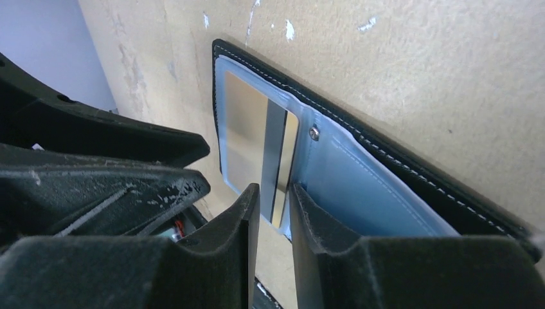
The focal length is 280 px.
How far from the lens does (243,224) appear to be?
91 millimetres

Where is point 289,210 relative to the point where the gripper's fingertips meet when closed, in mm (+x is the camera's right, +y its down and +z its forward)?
(8, 14, 9)

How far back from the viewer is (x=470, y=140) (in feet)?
0.25

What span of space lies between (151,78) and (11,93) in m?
0.16

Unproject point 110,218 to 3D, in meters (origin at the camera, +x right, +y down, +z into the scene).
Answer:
(-0.076, 0.027, 0.126)

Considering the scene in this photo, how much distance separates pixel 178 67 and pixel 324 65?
0.15 meters

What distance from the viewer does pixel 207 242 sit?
0.07 m

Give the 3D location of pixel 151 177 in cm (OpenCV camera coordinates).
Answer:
(-5.5, 0.8, 12.1)

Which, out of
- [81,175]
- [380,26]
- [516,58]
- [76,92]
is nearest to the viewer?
[516,58]

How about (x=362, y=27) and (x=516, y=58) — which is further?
(x=362, y=27)

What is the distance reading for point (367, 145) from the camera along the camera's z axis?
99 millimetres

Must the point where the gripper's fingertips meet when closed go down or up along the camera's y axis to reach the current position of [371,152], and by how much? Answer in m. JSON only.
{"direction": "up", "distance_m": 0.018}

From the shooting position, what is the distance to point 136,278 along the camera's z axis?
0.03 m

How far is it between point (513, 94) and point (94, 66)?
61.4cm

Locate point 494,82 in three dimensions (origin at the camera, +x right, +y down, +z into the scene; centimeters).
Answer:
(5.3, -1.9, 6.8)

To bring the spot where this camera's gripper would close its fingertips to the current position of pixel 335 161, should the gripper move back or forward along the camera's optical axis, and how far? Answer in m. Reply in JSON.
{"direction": "back", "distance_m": 0.037}

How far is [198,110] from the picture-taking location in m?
0.22

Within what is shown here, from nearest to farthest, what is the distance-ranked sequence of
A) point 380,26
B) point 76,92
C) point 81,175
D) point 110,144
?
point 380,26 → point 81,175 → point 110,144 → point 76,92

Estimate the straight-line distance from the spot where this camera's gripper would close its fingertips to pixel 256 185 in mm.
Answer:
14

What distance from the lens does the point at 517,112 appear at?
67mm

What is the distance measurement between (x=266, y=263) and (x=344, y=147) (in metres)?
0.17

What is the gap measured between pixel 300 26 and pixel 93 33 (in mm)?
463

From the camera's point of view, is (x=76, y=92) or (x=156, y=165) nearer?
(x=156, y=165)

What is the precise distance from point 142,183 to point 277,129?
0.07 metres

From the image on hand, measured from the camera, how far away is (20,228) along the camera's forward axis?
117 millimetres

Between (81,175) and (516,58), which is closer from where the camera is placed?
(516,58)

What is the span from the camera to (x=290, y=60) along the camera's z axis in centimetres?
12.0
